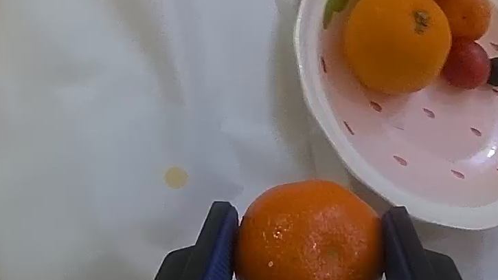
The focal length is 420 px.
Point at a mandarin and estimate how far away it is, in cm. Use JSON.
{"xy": [306, 262], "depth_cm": 9.8}
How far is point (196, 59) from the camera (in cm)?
20.9
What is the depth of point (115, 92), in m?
0.188
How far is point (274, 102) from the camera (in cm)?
22.2
